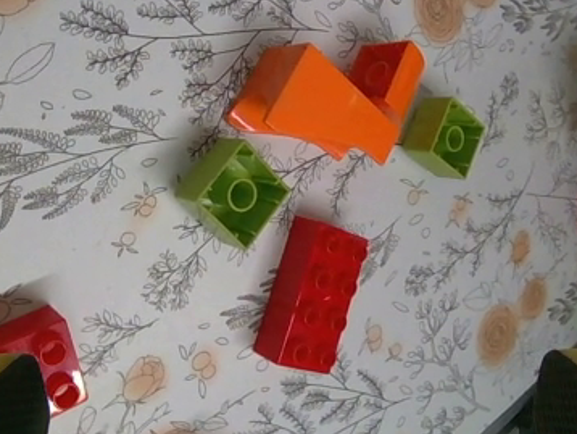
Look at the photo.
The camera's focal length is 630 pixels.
> Distance from camera to the point at (564, 121) minus distance to the point at (329, 194): what is it in inches?
4.4 in.
> Distance from camera to the point at (429, 242) minus distance to the green brick at (236, 191): what is it in inches?
3.9 in.
> Distance from camera to the red brick at (313, 289) minus distance to the point at (78, 116): what is it in inches?
2.1 in.
> Distance from camera to the point at (421, 225) minus distance to the point at (7, 375): what is it in inches?
10.1 in.
> Depth of the point at (368, 23) from the viewer in inches?
11.8 in.
